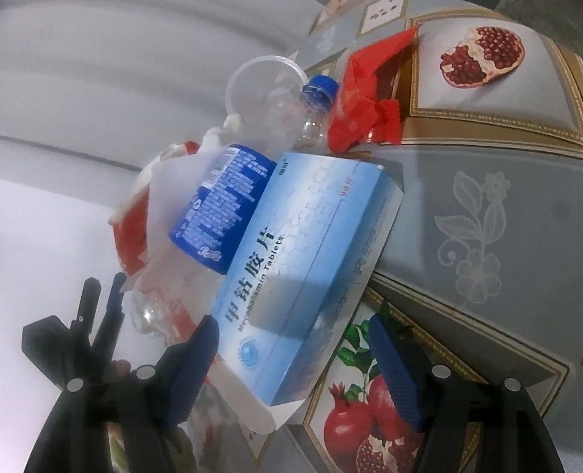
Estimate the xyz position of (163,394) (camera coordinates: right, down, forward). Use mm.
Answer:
(-41, 49, 65)

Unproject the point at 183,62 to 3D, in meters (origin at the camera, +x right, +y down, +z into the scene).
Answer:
(-0.436, -0.719, 0.848)

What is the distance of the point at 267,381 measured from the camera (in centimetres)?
12.6

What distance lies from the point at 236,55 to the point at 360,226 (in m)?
1.08

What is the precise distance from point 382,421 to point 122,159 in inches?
55.43

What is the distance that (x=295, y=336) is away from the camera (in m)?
0.12

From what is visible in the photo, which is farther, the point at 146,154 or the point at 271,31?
the point at 146,154

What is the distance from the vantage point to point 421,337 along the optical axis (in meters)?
0.11

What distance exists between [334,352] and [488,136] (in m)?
0.15

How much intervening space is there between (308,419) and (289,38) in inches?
44.35

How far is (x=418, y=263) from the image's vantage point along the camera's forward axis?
0.400 feet

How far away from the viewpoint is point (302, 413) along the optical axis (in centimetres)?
15.9

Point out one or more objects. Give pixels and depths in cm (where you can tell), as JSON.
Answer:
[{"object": "clear plastic cup", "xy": [262, 83]}, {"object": "blue label", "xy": [219, 203]}, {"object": "red wrapper", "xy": [366, 100], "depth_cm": 14.5}, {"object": "light blue tablet box", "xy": [310, 251], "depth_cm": 13.0}]

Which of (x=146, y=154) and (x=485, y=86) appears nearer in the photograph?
(x=485, y=86)

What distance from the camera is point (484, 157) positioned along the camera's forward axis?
0.10 meters

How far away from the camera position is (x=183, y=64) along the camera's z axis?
2.799ft

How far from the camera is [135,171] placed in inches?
46.18

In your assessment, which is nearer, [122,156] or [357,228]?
[357,228]
